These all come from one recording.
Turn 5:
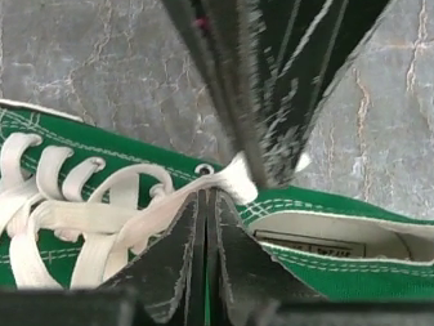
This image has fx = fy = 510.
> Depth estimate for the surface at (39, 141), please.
21.6 centimetres
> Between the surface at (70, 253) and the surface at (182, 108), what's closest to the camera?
the surface at (70, 253)
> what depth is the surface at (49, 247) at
21.1 centimetres
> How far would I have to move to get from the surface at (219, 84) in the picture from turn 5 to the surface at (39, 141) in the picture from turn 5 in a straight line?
11.5 centimetres
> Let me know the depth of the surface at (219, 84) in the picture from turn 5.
13.1 centimetres
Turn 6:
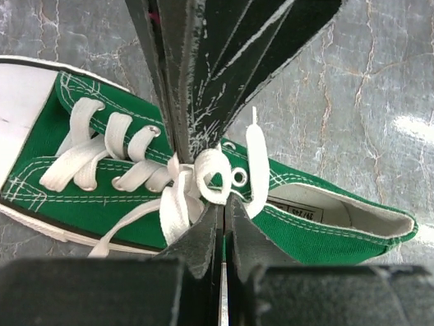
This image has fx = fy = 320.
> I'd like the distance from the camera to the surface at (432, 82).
27.9 centimetres
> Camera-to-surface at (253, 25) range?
9.3 centimetres
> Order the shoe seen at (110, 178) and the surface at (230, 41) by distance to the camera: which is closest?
the surface at (230, 41)
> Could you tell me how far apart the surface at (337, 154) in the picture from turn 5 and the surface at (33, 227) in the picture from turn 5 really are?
15.3 centimetres
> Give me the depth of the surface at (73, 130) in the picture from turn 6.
16.2 centimetres
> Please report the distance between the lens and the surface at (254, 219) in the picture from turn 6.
17.8 centimetres
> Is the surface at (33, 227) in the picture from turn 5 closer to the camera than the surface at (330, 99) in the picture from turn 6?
yes
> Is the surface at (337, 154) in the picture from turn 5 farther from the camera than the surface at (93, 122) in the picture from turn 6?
yes
